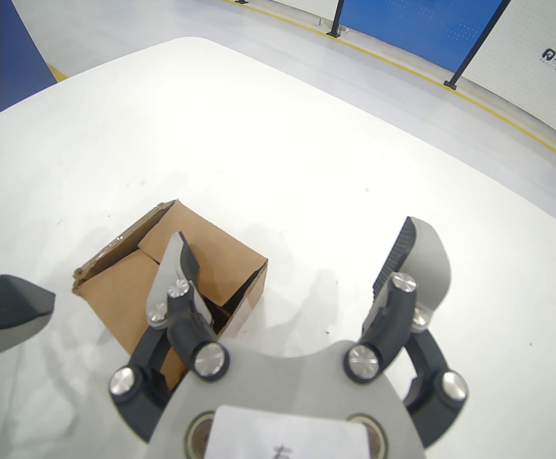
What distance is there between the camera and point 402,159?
1.093 ft

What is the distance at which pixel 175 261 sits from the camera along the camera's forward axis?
0.09 m

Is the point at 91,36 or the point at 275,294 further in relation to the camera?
the point at 91,36

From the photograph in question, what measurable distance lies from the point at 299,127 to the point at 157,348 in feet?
1.10

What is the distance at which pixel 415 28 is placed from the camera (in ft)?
6.57

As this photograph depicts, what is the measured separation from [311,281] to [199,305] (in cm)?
14.4

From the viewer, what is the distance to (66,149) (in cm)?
24.5

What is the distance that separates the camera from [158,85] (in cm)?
33.9

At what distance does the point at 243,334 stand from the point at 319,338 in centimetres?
6.7

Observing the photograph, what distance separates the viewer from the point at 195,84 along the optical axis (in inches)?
14.06

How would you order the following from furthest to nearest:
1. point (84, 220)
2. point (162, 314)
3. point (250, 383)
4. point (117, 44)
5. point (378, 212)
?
point (117, 44) > point (378, 212) > point (84, 220) > point (162, 314) > point (250, 383)

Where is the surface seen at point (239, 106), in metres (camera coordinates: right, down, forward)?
(-0.071, -0.185, 0.342)

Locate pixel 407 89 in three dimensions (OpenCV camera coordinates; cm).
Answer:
(119.8, -124.1, 196.6)

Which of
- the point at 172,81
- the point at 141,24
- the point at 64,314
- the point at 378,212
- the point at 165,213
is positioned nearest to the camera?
the point at 165,213

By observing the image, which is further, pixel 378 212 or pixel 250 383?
pixel 378 212

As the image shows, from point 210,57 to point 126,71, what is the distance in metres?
0.17

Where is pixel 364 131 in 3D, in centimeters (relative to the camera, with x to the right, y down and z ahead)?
(14.0, -14.8, 35.7)

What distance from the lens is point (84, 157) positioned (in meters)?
0.24

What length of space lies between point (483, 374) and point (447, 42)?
2955 millimetres

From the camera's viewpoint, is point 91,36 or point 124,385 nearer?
point 124,385

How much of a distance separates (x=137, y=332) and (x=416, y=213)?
0.32 metres

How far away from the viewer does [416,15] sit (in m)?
1.92

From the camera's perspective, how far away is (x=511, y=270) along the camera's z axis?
25.3cm
